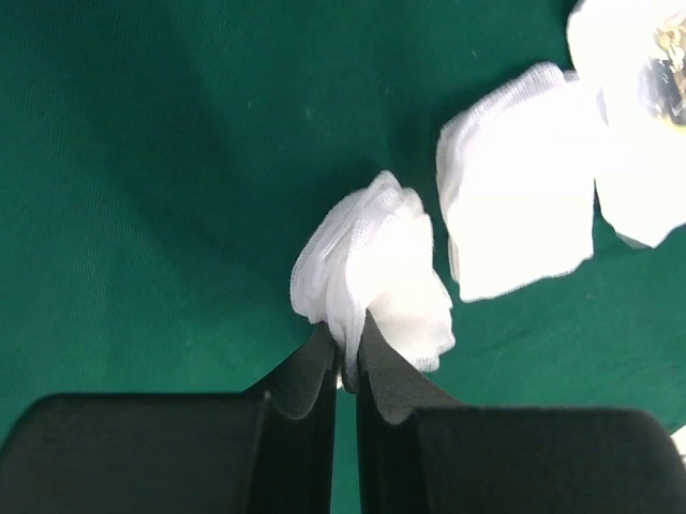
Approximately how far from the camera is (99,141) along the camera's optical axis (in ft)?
0.34

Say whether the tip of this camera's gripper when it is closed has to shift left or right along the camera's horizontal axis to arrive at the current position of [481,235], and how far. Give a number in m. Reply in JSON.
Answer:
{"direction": "right", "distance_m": 0.043}

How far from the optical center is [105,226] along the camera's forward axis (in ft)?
0.38

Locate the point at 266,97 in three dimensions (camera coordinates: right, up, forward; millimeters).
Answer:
(-21, 41, 106)

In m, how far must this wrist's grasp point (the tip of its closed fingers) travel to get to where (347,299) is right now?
0.04

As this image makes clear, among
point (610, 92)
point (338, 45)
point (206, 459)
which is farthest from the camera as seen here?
point (610, 92)

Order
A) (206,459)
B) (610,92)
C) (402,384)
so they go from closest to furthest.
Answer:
(206,459) → (402,384) → (610,92)

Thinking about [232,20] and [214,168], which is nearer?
[232,20]

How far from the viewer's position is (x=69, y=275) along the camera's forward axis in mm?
124

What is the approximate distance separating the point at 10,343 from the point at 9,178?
61 millimetres

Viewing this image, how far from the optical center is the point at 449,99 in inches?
4.61

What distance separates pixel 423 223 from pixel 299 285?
0.142ft

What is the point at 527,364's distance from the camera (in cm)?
21.5

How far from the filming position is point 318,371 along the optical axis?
0.290 ft

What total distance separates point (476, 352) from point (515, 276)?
0.190 feet

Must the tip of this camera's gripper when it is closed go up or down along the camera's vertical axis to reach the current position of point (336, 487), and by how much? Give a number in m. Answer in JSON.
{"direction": "down", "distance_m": 0.018}

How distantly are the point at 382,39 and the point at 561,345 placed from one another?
17.6 cm

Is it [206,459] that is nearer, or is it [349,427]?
[206,459]

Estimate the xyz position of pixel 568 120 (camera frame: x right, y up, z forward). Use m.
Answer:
(0.063, 0.040, 0.120)

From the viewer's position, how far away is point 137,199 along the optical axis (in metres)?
0.11

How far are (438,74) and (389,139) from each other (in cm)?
2.2

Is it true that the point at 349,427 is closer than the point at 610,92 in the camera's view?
Yes

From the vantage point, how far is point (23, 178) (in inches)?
4.09

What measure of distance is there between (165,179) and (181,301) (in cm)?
4.5

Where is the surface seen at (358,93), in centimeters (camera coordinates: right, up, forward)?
(0.2, 4.4, 11.0)

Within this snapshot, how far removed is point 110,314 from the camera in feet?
0.45

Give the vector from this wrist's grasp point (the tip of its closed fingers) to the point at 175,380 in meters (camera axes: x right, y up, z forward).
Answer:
(-0.067, -0.027, 0.013)
